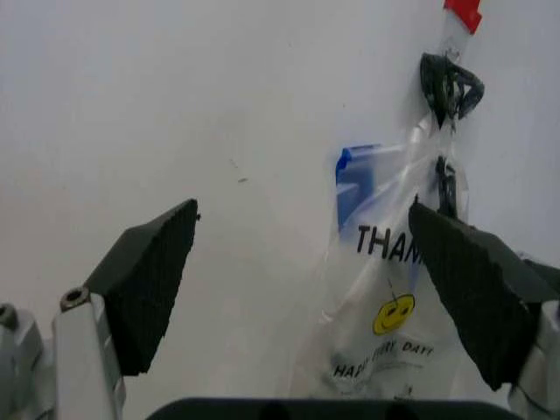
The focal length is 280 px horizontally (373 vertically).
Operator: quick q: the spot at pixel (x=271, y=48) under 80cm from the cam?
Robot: Yes.
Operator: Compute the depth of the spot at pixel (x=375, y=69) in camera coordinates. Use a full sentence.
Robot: The estimated depth of the spot at pixel (x=375, y=69) from the camera is 37.2cm.
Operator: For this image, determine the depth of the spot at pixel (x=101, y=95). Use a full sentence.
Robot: From the viewpoint of this photo, the spot at pixel (x=101, y=95) is 31.7cm away.
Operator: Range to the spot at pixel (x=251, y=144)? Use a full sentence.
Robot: In this image, the depth of the spot at pixel (x=251, y=144) is roughly 36.2cm.
